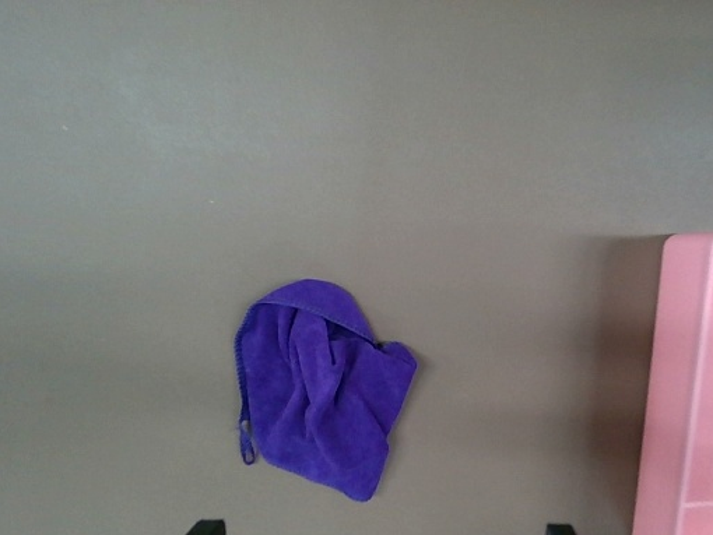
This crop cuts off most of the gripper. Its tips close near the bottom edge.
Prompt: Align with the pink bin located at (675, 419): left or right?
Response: right

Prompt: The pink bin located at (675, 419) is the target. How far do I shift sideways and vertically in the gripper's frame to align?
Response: right: 20.3 centimetres / down: 3.2 centimetres

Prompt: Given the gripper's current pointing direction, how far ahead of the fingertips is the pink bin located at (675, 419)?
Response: 24.3 centimetres

